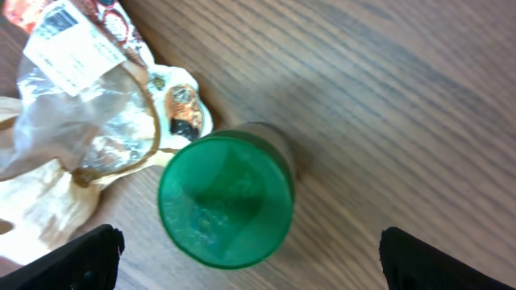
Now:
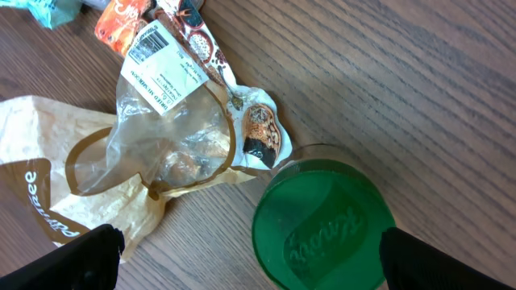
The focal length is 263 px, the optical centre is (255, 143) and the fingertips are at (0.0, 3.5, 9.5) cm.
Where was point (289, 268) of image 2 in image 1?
[196, 236]
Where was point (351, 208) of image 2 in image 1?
[249, 172]
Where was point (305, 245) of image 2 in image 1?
[209, 211]
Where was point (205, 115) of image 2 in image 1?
[125, 96]
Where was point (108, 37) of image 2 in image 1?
[19, 18]
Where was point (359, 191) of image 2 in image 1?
[256, 155]
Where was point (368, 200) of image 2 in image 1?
[265, 164]
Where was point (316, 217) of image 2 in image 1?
[216, 183]
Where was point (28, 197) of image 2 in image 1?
out of view
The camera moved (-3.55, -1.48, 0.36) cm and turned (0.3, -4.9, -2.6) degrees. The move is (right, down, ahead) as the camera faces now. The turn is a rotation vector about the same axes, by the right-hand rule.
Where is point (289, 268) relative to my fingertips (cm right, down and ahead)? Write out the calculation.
Match in image 1: (196, 236)
Lens distortion: small
With the camera's turn undone = (196, 236) rotated by (-0.3, 4.9, 2.6) degrees = (215, 234)
Shift in x = 215 - 289 = -74 px
Pixels from centre = 215 - 255 = -40 px
Depth = (focal length × move right - pixels from centre × move ahead) / shift = (263 × (-3.55) - (-40) × 0.36) / (-74) = (-933.65 - (-14.4)) / (-74) = -919.25 / (-74) = 12.4 cm
Right of the camera = (x - centre x) × depth / focal length = (289 - 255) × 12.4 / 263 = 1.6 cm
Down from the camera = (y - centre y) × depth / focal length = (268 - 143) × 12.4 / 263 = 5.9 cm
Offset = (right, down, depth) - fingertips = (1.6, 5.9, 12.4) - (0.0, 3.5, 9.5) = (1.6, 2.4, 2.9) cm
Between the fingers? no
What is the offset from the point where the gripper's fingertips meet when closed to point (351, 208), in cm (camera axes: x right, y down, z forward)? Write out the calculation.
Match in image 1: (249, 172)
Lens distortion: small
With the camera's turn undone = (249, 172) rotated by (-0.3, 4.9, 2.6) degrees = (270, 174)
Shift in x = 270 - 351 = -81 px
Pixels from centre = 270 - 255 = 15 px
Depth = (focal length × move right - pixels from centre × move ahead) / shift = (263 × (-3.55) - 15 × 0.36) / (-81) = (-933.65 - 5.4) / (-81) = -939.05 / (-81) = 11.6 cm
Right of the camera = (x - centre x) × depth / focal length = (351 - 255) × 11.6 / 263 = 4.2 cm
Down from the camera = (y - centre y) × depth / focal length = (208 - 143) × 11.6 / 263 = 2.9 cm
Offset = (right, down, depth) - fingertips = (4.2, 2.9, 11.6) - (0.0, 3.5, 9.5) = (4.2, -0.6, 2.1) cm
Between the fingers? no
